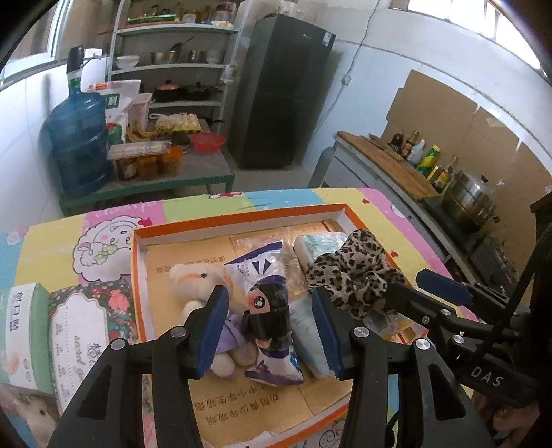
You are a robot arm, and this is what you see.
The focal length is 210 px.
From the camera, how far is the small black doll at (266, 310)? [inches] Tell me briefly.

6 inches from the camera.

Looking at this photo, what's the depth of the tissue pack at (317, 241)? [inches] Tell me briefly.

Maybe 10 inches.

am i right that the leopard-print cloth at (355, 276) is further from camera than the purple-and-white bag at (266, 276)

Yep

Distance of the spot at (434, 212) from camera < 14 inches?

Nope

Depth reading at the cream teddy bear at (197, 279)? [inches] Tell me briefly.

I'd estimate 6 inches.

